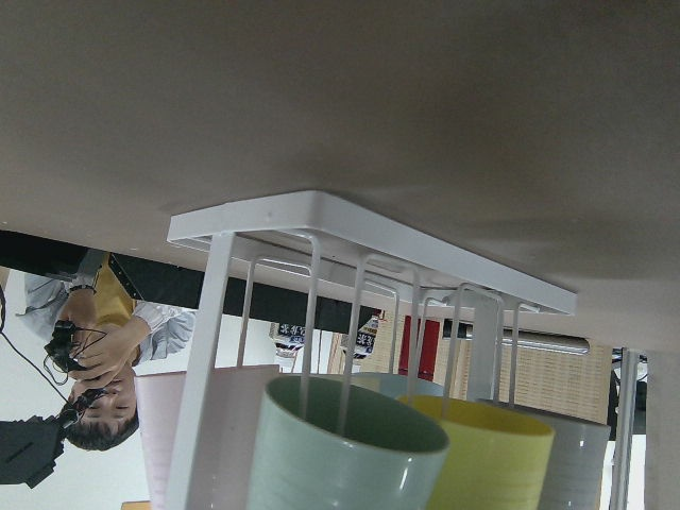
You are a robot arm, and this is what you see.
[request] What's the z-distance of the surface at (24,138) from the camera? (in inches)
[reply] 6.8
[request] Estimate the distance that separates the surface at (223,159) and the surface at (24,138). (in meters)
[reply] 0.074
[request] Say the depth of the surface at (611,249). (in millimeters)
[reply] 195
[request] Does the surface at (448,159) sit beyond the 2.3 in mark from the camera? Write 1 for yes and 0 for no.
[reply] 1
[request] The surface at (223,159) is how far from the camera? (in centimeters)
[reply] 16.2
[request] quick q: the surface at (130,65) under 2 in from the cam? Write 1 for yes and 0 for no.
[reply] 0
